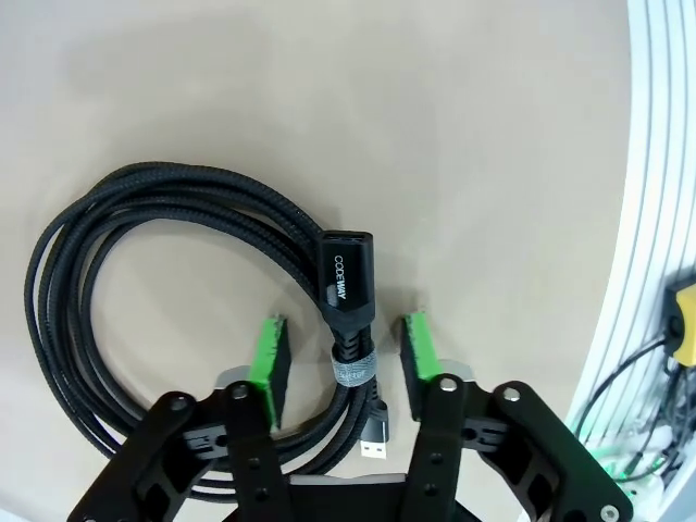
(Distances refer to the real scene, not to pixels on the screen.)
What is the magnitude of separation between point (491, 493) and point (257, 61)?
25.6cm

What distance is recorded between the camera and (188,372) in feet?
0.525

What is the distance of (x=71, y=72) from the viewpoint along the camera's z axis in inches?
4.41

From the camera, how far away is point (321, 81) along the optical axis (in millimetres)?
123

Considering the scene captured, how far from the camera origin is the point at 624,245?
31.2cm

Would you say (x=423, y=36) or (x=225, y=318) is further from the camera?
(x=225, y=318)

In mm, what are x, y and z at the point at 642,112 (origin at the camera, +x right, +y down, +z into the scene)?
(268, -140, 267)

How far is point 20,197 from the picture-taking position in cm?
12.7

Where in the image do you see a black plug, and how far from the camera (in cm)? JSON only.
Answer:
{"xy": [343, 283], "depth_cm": 12.3}

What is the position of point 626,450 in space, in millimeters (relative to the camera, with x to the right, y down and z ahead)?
(379, 248, 395)

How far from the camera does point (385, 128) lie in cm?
13.0

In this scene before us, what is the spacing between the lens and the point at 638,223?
0.305 meters

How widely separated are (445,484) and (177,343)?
123 millimetres

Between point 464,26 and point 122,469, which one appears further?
point 464,26

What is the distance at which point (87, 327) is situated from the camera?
0.486 feet

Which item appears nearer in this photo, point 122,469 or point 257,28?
point 122,469

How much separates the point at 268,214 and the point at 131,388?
0.111 metres
